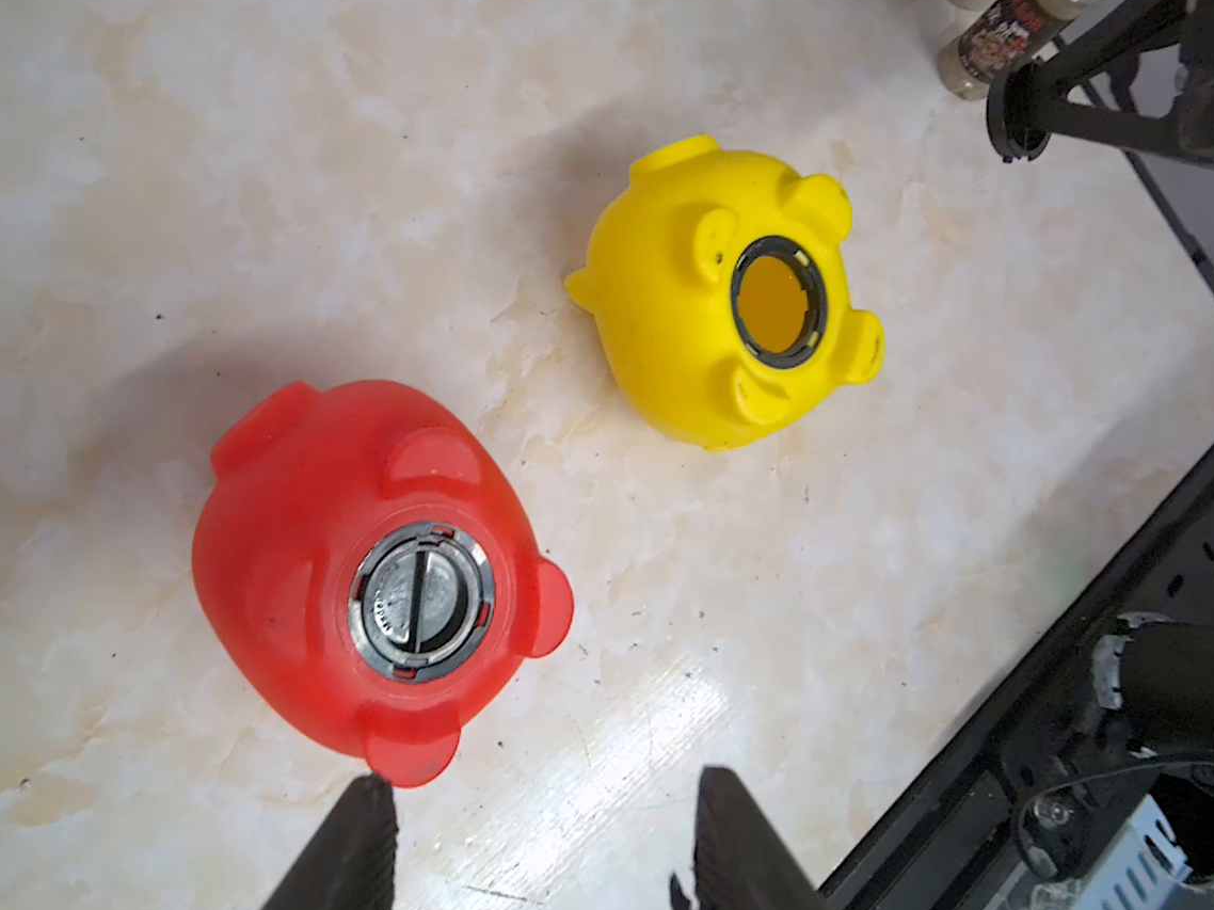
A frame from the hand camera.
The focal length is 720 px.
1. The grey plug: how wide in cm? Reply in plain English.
From the image, the width of the grey plug is estimated at 4.2 centimeters.
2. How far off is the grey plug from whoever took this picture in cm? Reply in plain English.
From the look of it, the grey plug is 21.6 centimeters from the camera.
